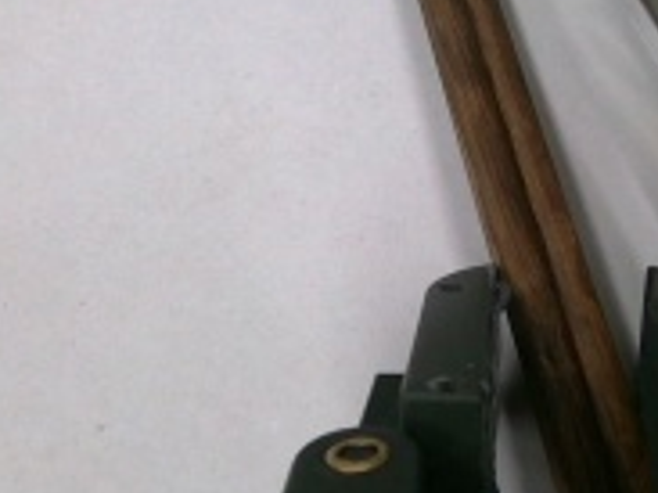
The distance separating point (641, 116) and the chopsticks seen at (523, 224) is roughly four centimetres.
Measured from the camera, the chopsticks seen at (523, 224) is nine centimetres away.
The distance from the camera to point (224, 34) is thirteen centimetres.
The distance of point (224, 34) from point (454, 412) is about nine centimetres.
Point (641, 116) is at a depth of twelve centimetres.
The estimated depth of point (26, 221) from the camera is thirteen centimetres.
Point (185, 336) appears at a camera distance of twelve centimetres.
